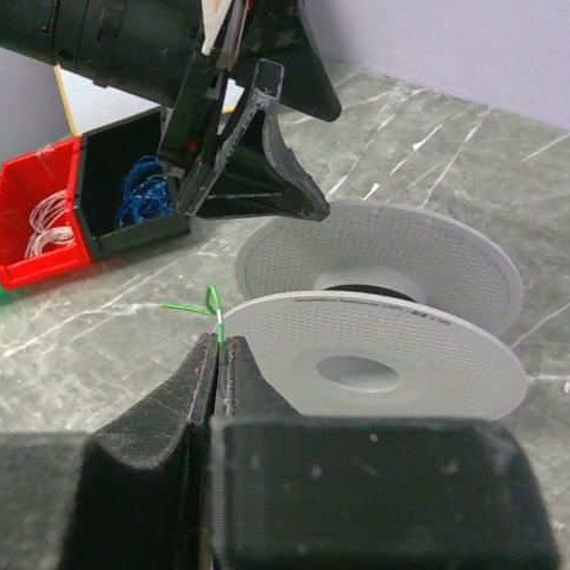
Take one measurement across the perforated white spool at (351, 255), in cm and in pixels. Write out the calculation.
Actual span ~ 17.1 cm
Endpoints: (248, 241), (520, 280)
Apparent span = sqrt((520 - 248)**2 + (280 - 241)**2) = 275 px
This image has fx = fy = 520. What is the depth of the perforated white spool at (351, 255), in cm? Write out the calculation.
Depth = focal length * actual span / apparent span = 520 * 17.1 / 275 = 32.3 cm
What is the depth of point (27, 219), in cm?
68.4
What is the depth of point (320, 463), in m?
0.03
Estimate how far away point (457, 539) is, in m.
0.03
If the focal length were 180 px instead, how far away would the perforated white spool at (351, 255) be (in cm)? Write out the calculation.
Depth = focal length * actual span / apparent span = 180 * 17.1 / 275 = 11.2 cm
